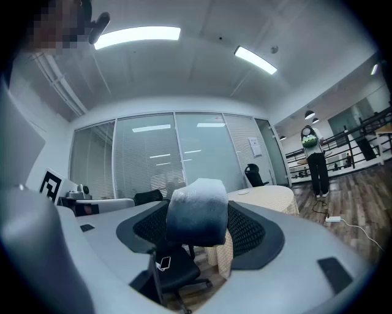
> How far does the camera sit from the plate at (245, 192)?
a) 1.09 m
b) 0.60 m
a
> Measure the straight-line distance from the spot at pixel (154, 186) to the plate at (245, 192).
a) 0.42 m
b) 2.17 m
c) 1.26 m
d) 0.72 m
c
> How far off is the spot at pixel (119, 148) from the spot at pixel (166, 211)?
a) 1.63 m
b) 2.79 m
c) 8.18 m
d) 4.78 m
a
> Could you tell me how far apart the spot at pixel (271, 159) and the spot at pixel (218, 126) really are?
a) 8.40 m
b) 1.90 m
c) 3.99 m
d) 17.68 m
b
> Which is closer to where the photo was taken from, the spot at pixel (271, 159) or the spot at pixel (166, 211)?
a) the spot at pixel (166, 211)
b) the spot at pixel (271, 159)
a
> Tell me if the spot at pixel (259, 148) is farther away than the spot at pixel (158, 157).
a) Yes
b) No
a
